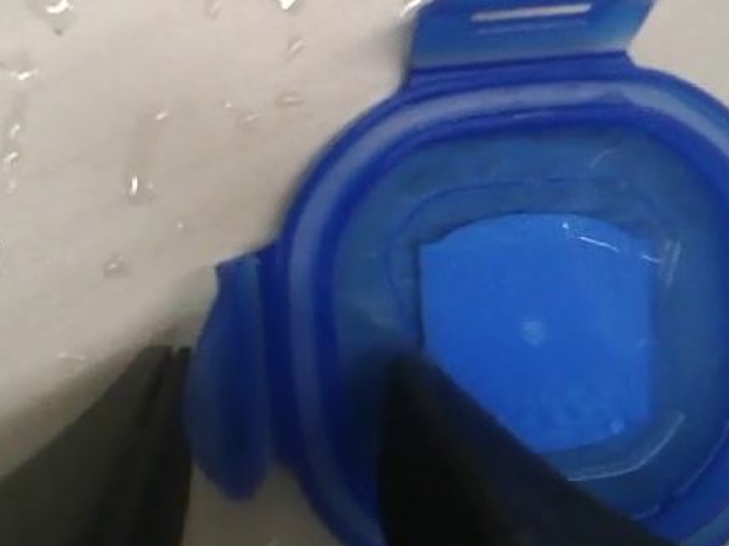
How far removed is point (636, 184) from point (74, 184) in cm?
8.5

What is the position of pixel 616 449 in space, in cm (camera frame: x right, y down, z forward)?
(3.9, 2.7, 13.4)

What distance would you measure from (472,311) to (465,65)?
0.123 ft

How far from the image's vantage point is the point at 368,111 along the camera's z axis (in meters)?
0.123

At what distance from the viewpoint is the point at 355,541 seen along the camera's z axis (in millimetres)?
130

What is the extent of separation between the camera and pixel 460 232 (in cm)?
12.7

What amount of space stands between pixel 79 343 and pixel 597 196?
0.082 meters

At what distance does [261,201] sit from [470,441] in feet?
0.164

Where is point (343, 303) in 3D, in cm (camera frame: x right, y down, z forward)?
(-0.3, 0.5, 12.6)

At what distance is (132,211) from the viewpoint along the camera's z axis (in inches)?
4.83

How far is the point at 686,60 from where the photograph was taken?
0.130 meters

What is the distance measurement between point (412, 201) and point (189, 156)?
0.113ft

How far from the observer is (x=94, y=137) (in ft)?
0.395

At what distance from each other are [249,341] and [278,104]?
3.6cm

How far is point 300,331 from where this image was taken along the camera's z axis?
12.4 cm

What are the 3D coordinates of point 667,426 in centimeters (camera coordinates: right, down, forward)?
(4.7, 2.4, 13.5)

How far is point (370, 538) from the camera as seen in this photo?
0.426ft

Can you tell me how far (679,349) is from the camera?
0.133m
